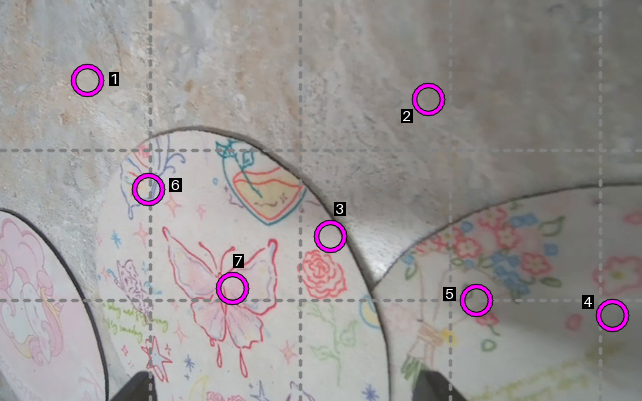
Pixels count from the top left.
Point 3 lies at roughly fourteen centimetres from the camera.
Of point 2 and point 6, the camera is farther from point 6.
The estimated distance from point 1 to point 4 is twenty-three centimetres.
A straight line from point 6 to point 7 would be six centimetres long.
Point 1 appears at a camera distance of seventeen centimetres.
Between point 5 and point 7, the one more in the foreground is point 5.
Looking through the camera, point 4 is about eleven centimetres away.
